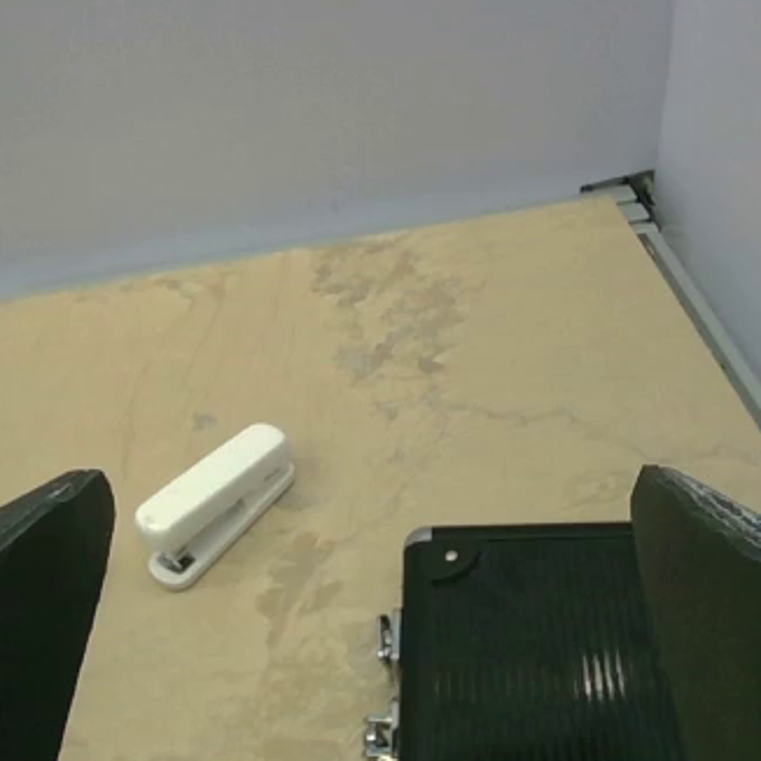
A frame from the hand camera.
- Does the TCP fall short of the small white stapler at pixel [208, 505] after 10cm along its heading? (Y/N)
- Y.
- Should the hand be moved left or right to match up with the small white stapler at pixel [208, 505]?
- Left.
